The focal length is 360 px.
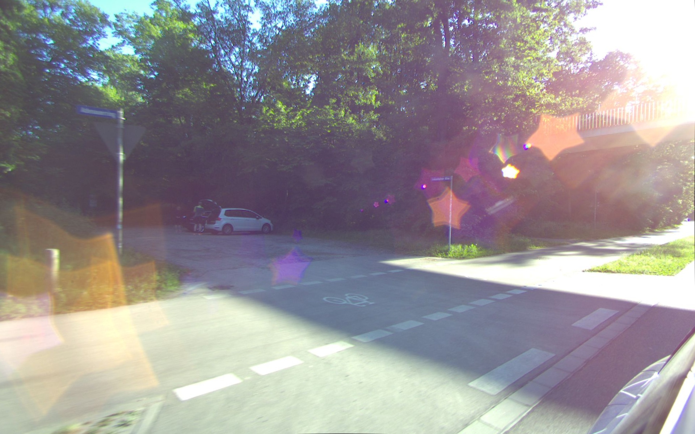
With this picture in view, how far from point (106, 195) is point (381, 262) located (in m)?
27.3

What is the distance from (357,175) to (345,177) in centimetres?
76

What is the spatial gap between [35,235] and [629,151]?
4188cm

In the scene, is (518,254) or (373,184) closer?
(518,254)

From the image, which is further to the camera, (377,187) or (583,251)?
(377,187)

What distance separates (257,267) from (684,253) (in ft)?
53.4

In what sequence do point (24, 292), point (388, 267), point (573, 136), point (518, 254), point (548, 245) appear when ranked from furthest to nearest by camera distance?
point (573, 136)
point (548, 245)
point (518, 254)
point (388, 267)
point (24, 292)

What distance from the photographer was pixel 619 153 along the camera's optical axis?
108 feet

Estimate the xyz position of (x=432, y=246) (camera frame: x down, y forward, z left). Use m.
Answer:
(1.27, 14.32, -3.57)

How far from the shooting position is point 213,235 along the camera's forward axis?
1925 cm

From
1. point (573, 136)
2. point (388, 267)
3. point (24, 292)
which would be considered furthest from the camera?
point (573, 136)

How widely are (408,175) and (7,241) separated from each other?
1530cm

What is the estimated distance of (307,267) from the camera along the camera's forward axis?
980 cm

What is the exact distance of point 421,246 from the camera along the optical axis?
46.6 feet

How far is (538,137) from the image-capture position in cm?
2062

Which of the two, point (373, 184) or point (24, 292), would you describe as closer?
point (24, 292)

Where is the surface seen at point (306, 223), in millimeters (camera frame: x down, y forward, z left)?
(655, 22876, 2316)

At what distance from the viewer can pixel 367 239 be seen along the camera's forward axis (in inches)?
675

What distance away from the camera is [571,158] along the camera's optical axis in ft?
107

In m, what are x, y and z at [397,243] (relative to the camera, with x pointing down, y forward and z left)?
(1.22, 15.00, -2.27)

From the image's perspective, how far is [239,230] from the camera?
21.6 m

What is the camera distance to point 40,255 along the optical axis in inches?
283

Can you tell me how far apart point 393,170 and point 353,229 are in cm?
432
